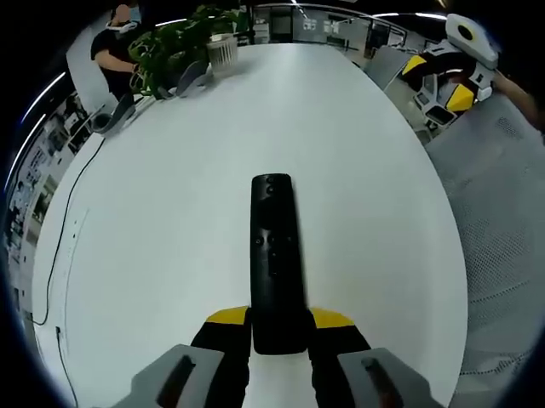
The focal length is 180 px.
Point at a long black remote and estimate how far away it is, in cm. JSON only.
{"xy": [281, 314], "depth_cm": 10.3}
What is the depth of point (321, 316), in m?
0.090
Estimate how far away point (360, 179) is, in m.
0.177
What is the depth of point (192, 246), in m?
0.146
